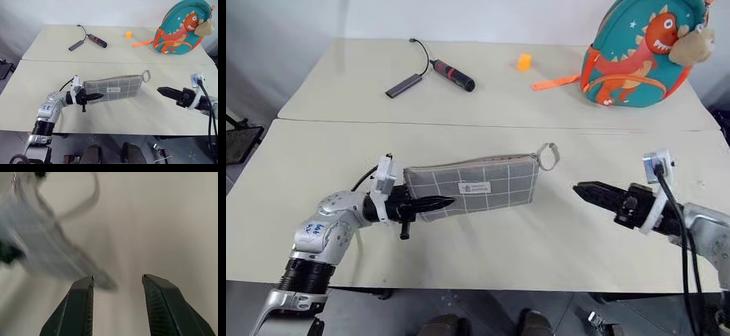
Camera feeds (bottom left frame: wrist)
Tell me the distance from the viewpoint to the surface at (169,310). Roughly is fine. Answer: ~6 centimetres
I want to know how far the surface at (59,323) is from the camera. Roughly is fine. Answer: ~6 centimetres
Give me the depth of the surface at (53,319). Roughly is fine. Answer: ~6 centimetres
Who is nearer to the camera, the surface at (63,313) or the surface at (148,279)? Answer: the surface at (63,313)
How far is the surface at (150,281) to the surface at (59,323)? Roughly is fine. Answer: ~4 centimetres
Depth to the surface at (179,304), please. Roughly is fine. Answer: ~7 centimetres
